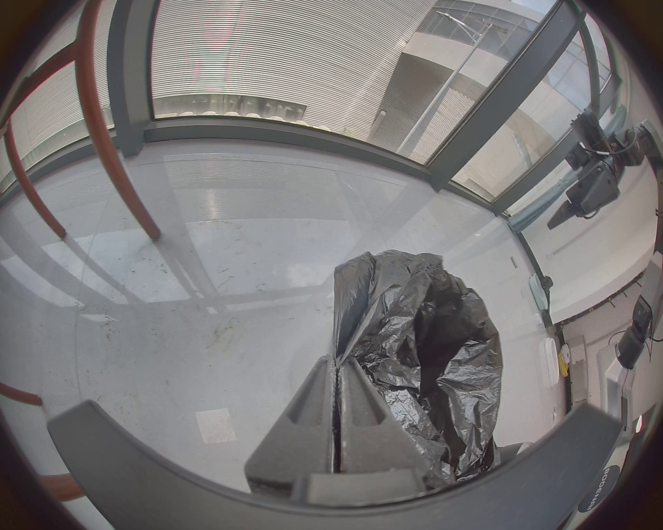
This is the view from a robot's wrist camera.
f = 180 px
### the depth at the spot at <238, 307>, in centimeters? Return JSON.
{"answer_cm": 30.1}

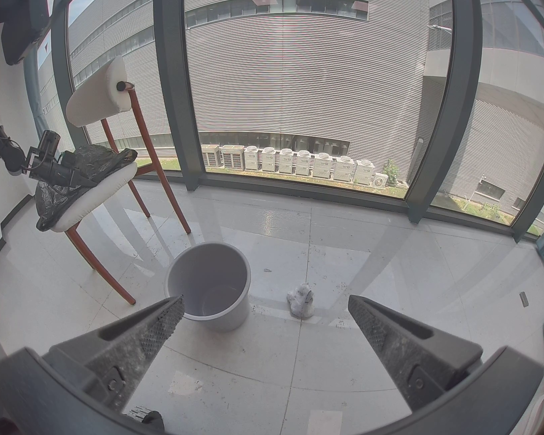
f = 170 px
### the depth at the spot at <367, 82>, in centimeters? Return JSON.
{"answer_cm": 63.4}

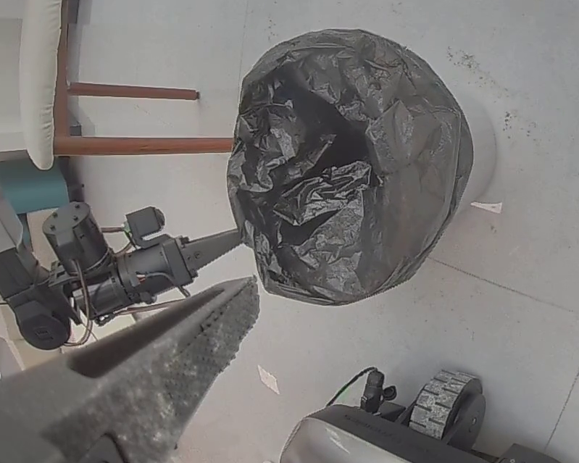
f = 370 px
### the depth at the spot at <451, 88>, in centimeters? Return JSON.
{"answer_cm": 44.1}

